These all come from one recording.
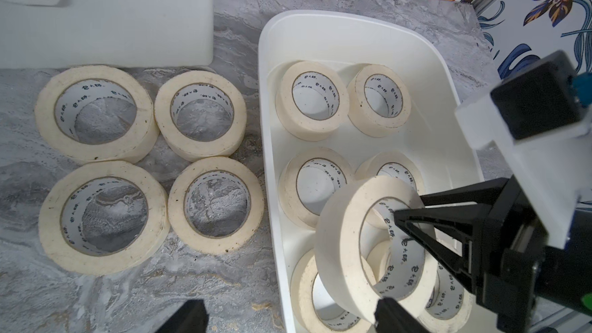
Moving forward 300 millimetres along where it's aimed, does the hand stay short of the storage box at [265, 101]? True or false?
False
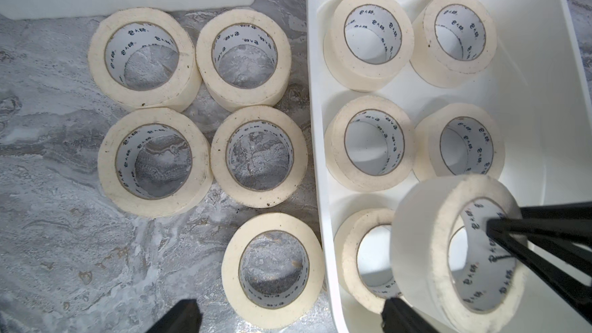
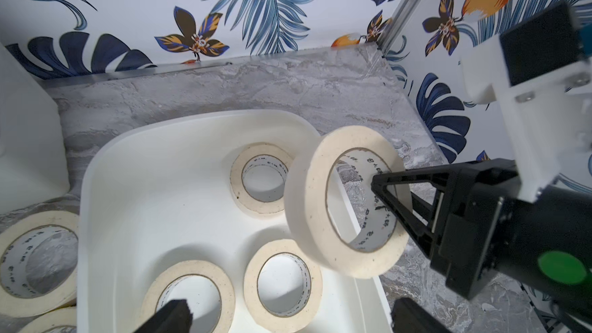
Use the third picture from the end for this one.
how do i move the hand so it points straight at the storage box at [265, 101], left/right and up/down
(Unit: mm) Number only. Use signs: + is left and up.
[+29, +50]
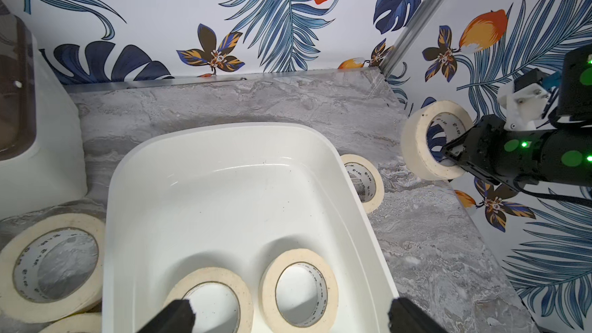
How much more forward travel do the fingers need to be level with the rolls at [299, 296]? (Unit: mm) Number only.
180
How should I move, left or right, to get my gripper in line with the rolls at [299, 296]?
right
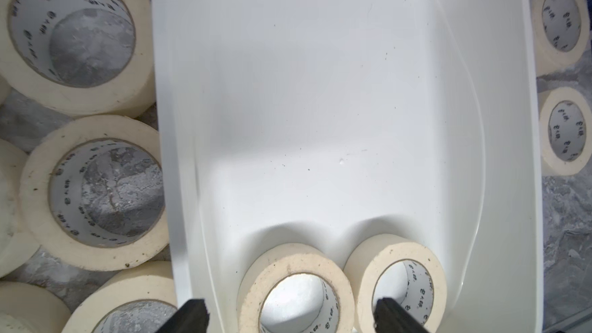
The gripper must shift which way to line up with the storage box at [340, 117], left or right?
right
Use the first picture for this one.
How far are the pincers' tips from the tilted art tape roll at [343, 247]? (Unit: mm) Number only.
113
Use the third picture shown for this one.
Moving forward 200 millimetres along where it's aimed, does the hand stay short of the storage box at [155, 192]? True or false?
True
